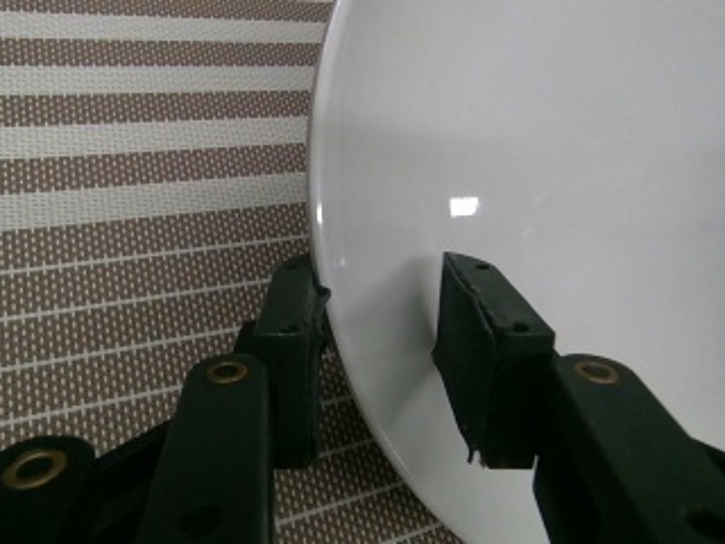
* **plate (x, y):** (587, 171)
